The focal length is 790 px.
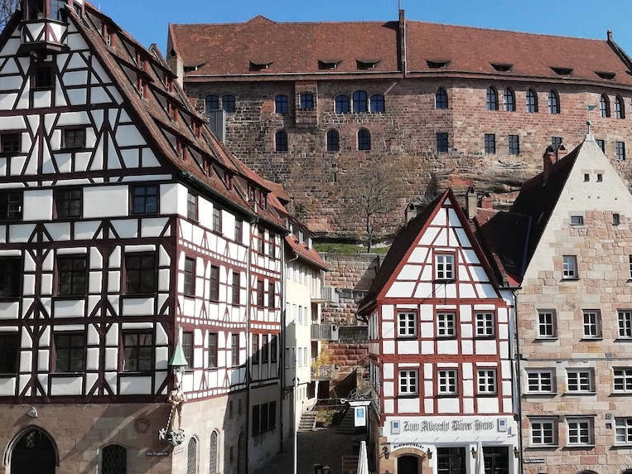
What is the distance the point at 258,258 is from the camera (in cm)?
3078

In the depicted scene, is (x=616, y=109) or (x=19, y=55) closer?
(x=19, y=55)

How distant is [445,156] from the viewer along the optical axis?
5840 cm

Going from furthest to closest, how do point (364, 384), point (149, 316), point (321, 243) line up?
point (321, 243), point (364, 384), point (149, 316)

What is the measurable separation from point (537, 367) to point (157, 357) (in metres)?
12.3

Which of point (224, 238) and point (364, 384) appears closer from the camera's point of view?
point (224, 238)

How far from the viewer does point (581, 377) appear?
85.3ft

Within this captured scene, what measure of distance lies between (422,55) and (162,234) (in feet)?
136

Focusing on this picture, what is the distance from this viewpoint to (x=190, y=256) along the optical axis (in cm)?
2359

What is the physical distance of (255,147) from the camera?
5914 centimetres

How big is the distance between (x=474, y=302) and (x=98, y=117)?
42.7 ft

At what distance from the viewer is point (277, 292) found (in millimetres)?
33572

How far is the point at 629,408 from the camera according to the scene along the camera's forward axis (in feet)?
84.6

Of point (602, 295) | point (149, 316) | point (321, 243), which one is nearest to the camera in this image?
point (149, 316)

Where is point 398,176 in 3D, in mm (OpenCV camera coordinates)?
(6124, -4487, 58218)

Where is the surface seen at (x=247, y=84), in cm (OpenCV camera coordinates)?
(-500, -1115, 5884)

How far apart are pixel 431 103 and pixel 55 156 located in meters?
39.4

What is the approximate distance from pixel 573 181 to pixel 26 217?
58.2 feet

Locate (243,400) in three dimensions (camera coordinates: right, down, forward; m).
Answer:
(-2.56, 5.86, 28.55)

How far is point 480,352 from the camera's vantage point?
2557 centimetres

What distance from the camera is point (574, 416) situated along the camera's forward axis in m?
25.6

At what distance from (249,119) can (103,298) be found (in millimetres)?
37899

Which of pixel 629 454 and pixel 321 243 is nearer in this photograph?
pixel 629 454
